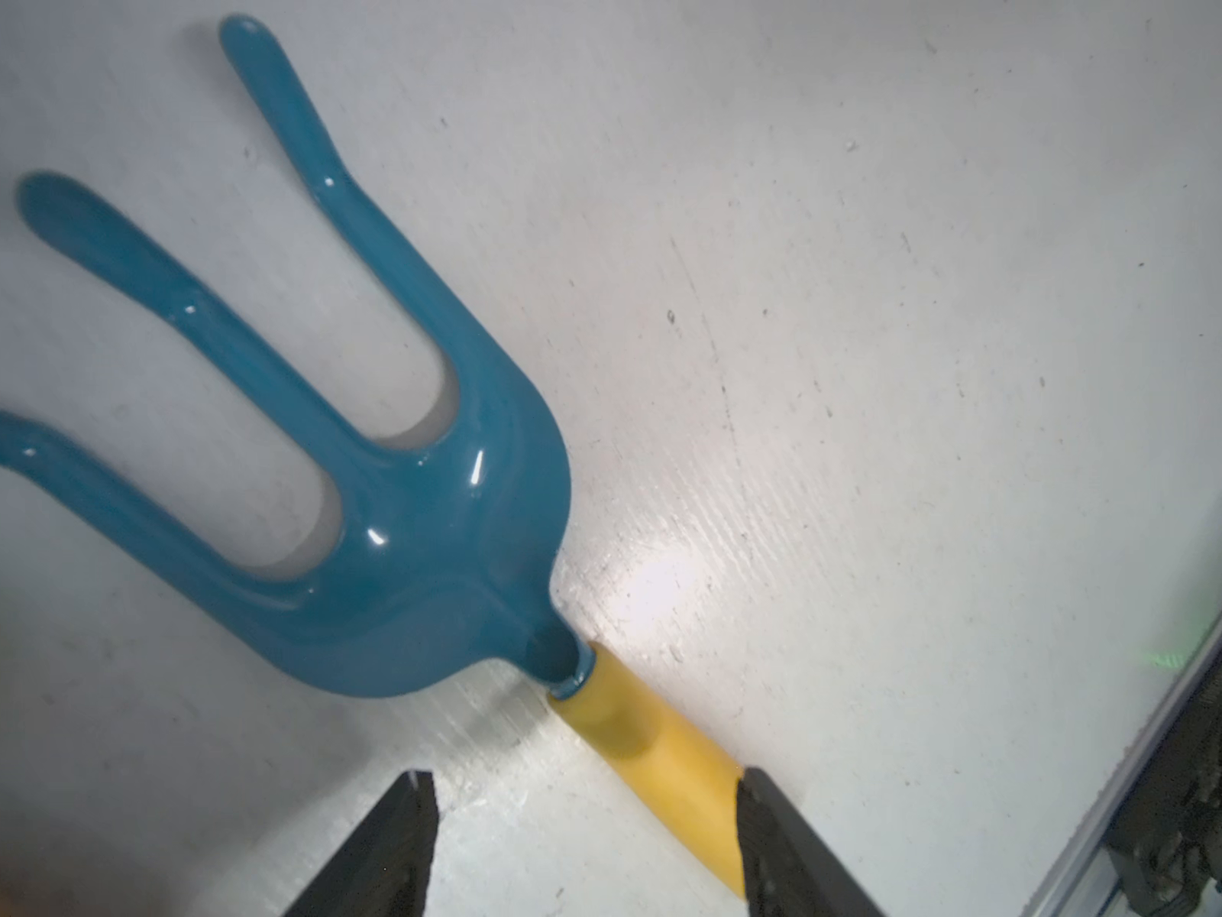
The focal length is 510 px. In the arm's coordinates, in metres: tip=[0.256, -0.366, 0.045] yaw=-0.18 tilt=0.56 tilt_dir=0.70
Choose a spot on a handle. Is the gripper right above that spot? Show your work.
Handle: at (662, 754)
Spot straight below the gripper: (511, 715)
Offset right in the picture ≈ 0.031 m
Offset up in the picture ≈ -0.008 m
Picture right, in the arm's axes = (cos(yaw), sin(yaw)) = (cos(-0.18), sin(-0.18)) = (0.984, -0.179)
Picture up, in the arm's axes = (-sin(yaw), cos(yaw)) = (0.179, 0.984)
Move = offset right * picture right + offset up * picture up = 0.031 * (0.984, -0.179) + (-0.008) * (0.179, 0.984) = (0.029, -0.013) m
Target = tip + move = (0.256, -0.366) + (0.029, -0.013) = (0.285, -0.379) m
Length of the move = sqrt(0.029^2 + (-0.013)^2) = 0.032 m
Lined up (within 0.02 m)? 0.032 >= 0.02, so no
